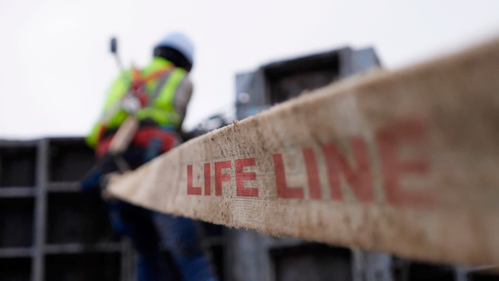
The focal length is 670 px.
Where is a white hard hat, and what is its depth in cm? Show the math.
Location: (178, 45)
Edges: (163, 38), (193, 52)
Span in pixels = √((193 − 163)² + (52 − 38)²) = 33 px
Physical span ≈ 22.0 cm
Depth = focal length × physical span / span in pixels = 670 × 22.0 / 33 = 446.7 cm
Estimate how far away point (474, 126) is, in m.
1.67
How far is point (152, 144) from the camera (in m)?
3.73
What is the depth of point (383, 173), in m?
1.73
